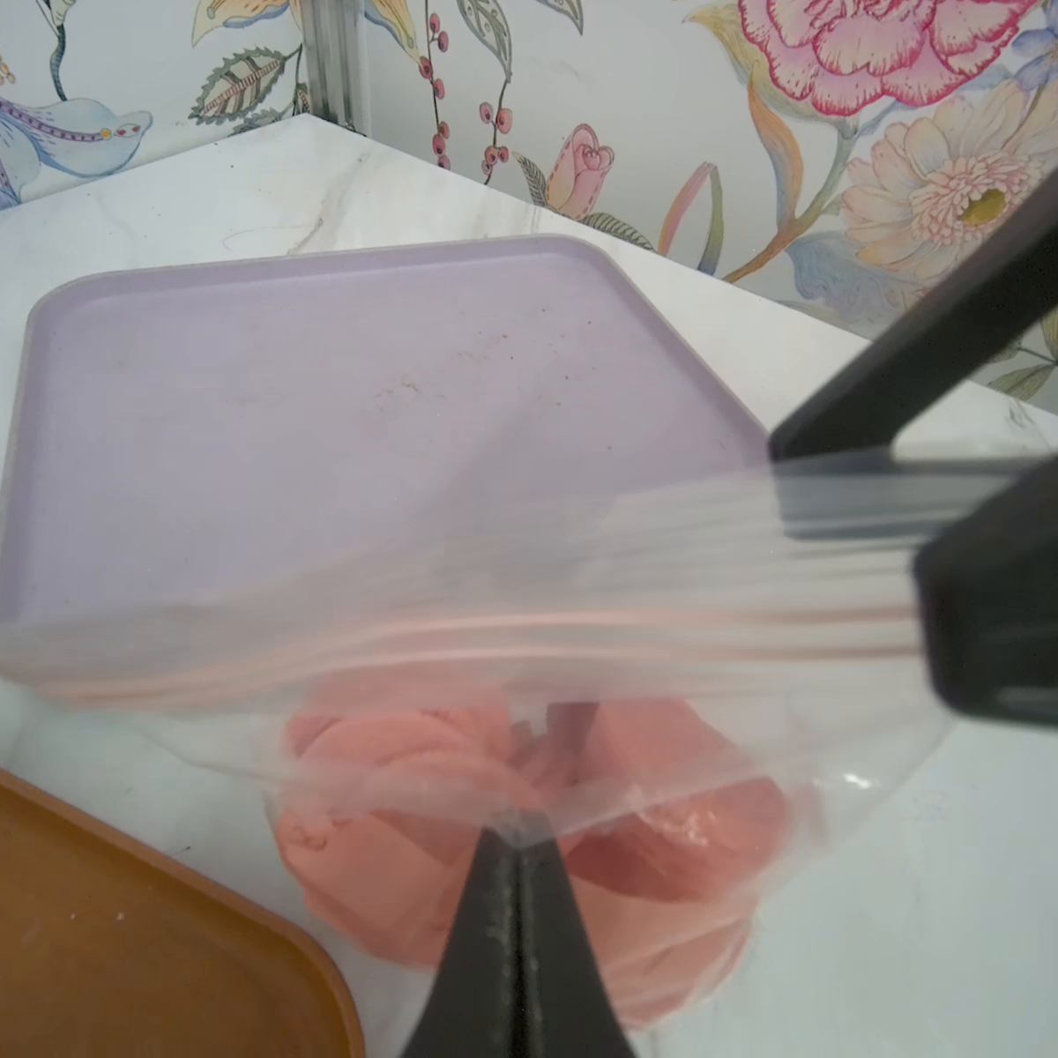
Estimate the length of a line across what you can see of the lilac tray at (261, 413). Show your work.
True size ≈ 31.0 cm
Edges: (8, 458), (691, 349)
Size in pixels = √((691 - 8)² + (458 - 349)²) = 692 px
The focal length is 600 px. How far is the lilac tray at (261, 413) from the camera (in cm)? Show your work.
Distance = focal length × true size / size in pixels = 600 × 31.0 / 692 = 26.9 cm
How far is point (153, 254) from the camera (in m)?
0.338
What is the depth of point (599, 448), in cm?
27.5
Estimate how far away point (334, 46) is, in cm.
52.6
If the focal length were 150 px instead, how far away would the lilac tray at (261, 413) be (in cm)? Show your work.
Distance = focal length × true size / size in pixels = 150 × 31.0 / 692 = 6.7 cm
